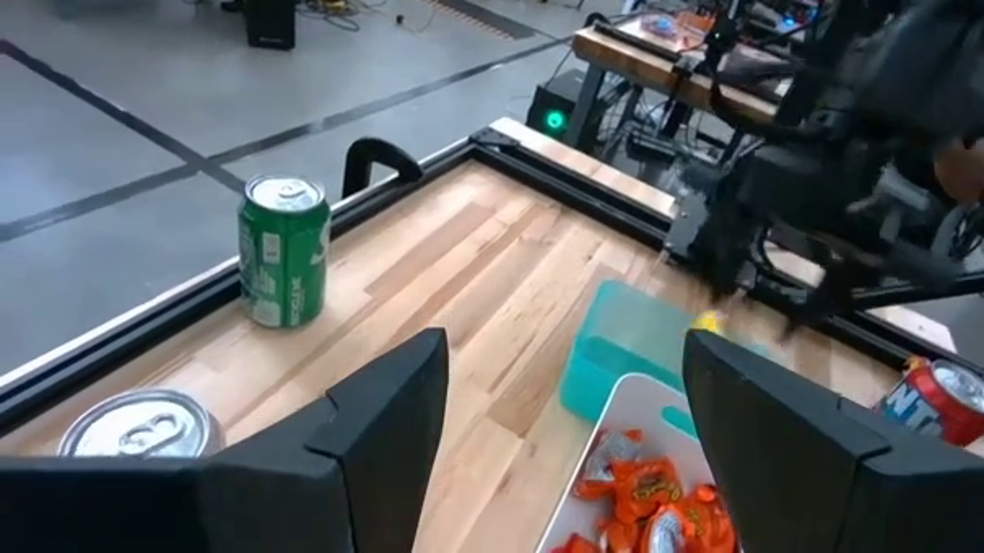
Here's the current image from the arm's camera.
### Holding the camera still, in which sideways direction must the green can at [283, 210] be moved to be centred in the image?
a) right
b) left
a) right

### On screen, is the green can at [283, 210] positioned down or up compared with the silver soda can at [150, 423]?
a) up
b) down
a) up

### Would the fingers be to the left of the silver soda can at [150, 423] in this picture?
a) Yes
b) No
b) No

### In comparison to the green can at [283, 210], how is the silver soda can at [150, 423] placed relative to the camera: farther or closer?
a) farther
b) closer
b) closer

